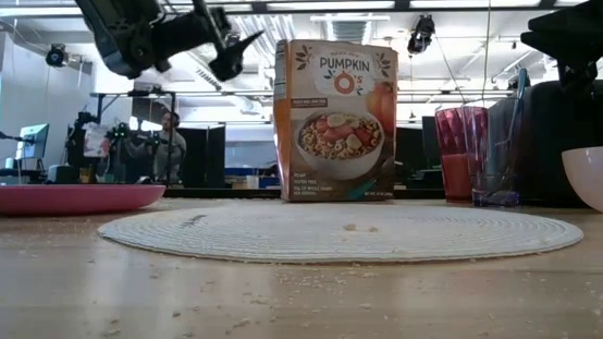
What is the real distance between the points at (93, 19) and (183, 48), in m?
0.13
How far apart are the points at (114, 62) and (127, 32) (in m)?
0.05
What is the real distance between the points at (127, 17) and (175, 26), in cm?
6.9
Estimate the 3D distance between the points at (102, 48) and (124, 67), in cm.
4.5
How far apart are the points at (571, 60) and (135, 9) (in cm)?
62.1
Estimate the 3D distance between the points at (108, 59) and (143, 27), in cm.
7.5
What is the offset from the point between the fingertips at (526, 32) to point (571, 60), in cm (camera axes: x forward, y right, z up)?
0.3, 5.2, -3.1
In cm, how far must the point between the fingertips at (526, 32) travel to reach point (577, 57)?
6.3
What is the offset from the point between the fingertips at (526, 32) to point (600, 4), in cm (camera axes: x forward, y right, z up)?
-3.4, 5.6, 1.7
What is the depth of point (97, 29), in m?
0.54
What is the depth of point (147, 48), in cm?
56.2
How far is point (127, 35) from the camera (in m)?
0.54
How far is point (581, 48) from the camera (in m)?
0.40
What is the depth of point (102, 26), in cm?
53.1
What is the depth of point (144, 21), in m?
0.56
